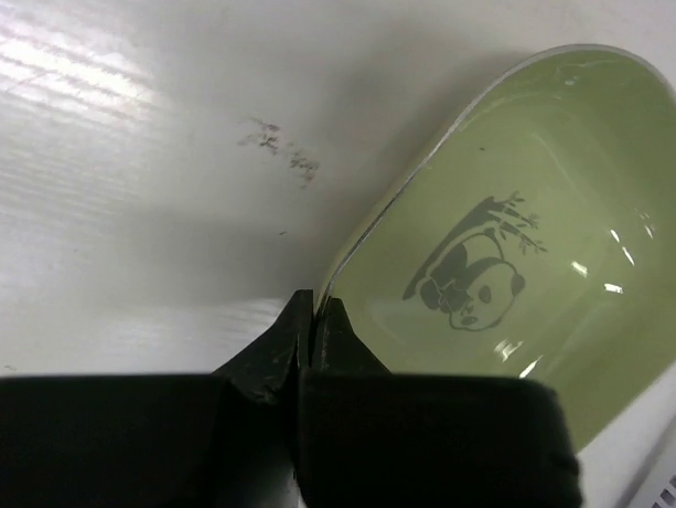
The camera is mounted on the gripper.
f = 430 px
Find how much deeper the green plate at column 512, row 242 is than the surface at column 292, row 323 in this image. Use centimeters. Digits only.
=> 5.9
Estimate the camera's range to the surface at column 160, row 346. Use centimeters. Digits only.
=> 14.9
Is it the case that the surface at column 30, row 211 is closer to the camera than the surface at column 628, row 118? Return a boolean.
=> True
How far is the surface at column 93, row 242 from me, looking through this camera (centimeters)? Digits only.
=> 13.1
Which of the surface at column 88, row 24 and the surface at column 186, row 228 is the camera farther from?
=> surface at column 186, row 228
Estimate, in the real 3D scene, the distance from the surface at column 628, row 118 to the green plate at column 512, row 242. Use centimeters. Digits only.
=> 6.1
